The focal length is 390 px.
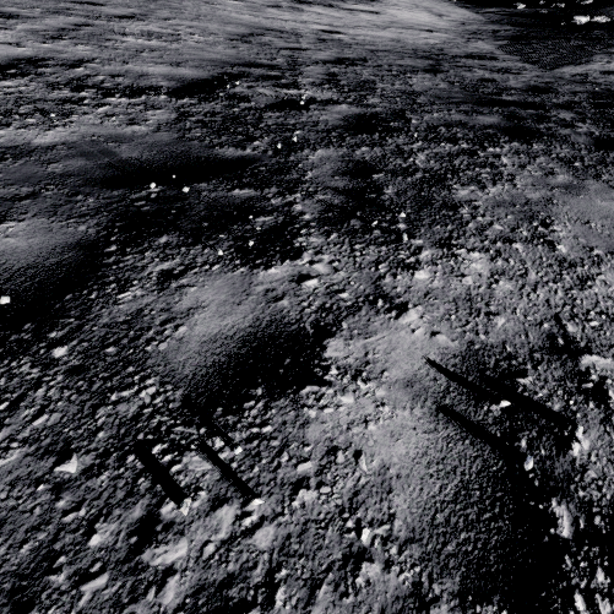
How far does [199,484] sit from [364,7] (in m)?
19.7

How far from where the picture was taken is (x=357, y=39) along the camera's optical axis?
1038 cm

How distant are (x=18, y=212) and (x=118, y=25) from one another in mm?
6144

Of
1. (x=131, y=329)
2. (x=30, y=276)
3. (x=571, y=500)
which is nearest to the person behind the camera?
(x=571, y=500)

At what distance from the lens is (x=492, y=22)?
20585mm

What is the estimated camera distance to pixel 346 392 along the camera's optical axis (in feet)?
5.41

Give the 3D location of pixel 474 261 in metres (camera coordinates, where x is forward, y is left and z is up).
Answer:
(2.47, -1.03, 0.29)

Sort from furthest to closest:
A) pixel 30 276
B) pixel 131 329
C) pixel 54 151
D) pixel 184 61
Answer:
pixel 184 61, pixel 54 151, pixel 30 276, pixel 131 329

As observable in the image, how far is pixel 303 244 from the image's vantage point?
7.70 feet

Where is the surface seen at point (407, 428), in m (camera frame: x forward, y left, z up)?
(1.58, -0.39, -0.47)

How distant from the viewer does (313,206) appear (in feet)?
9.00

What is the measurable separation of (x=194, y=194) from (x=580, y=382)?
2465 millimetres

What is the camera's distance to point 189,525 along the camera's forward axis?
4.03ft

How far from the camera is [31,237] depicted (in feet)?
6.80

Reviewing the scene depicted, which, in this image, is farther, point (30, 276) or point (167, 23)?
point (167, 23)

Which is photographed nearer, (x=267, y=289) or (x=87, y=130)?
(x=267, y=289)

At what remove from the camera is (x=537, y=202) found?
10.9ft

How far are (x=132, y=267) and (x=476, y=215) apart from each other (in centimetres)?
243

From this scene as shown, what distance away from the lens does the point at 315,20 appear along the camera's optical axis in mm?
11404

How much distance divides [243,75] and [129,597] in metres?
5.98

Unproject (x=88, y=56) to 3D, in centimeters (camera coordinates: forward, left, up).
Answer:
(477, 285, 327)

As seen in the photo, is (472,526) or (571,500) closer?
(472,526)

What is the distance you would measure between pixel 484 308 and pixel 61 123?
3750 millimetres
